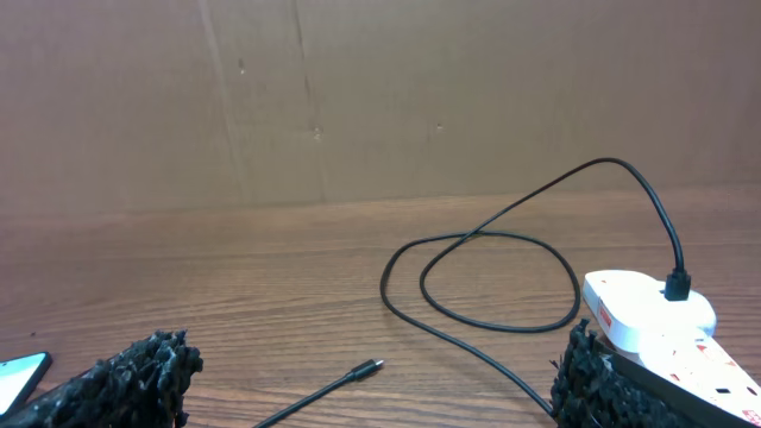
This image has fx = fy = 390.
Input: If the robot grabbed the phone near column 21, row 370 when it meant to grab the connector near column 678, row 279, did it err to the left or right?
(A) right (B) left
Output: B
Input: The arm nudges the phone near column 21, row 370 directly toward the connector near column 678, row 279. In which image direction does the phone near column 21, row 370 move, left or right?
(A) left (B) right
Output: B
